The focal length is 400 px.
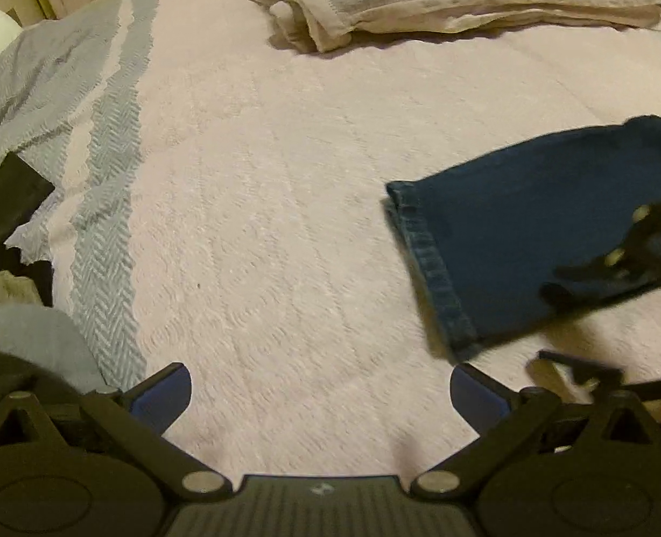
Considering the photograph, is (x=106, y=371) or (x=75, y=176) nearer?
(x=106, y=371)

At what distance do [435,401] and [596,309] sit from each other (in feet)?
0.414

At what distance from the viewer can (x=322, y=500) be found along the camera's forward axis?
0.195ft

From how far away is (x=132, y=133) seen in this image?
1.306 feet

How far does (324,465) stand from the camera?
0.667ft

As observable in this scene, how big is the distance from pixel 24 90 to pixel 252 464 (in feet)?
2.535

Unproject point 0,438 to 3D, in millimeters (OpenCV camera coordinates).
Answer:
(-74, 38, 62)

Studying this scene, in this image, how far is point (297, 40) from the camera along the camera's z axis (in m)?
0.460

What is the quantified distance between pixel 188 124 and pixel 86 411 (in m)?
0.376

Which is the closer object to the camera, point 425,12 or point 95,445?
point 95,445

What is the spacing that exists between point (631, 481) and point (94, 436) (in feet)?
0.375

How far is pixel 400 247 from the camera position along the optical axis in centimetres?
27.3

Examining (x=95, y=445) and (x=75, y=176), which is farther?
(x=75, y=176)

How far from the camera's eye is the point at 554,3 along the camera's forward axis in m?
0.426

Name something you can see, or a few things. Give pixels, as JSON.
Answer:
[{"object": "pink bedspread", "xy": [279, 171]}]

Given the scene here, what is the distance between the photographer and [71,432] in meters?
0.076

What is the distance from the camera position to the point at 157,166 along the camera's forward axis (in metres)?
0.361

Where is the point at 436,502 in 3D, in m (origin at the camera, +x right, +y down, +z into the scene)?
(0.018, 0.040, 0.059)
